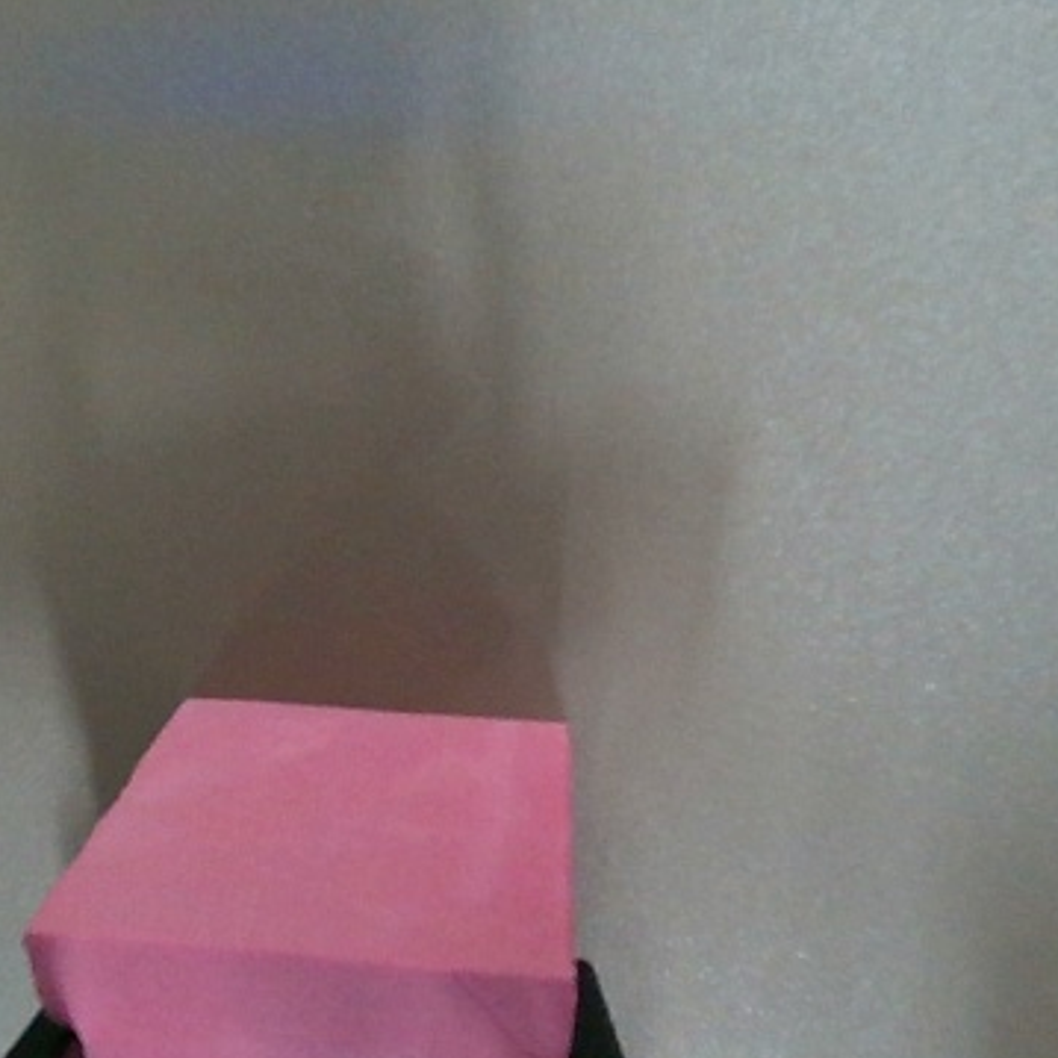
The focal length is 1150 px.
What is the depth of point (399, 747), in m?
0.158
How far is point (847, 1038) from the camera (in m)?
0.181
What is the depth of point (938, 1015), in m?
0.177
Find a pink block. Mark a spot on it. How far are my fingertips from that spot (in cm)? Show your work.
Where the fingertips would meet: pixel (335, 1051), depth ≈ 16.4 cm
Pink block: pixel (302, 947), depth ≈ 11.8 cm
Forward = object depth - fingertip depth = 11.8 - 16.4 = -4.6 cm
Right of the fingertips ≈ -0.1 cm
Down from the fingertips ≈ -2.8 cm
Total distance = sqrt(forward^2 + right^2 + down^2) = sqrt((-4.6)^2 + (-0.1)^2 + (-2.8)^2) = 5.4 cm
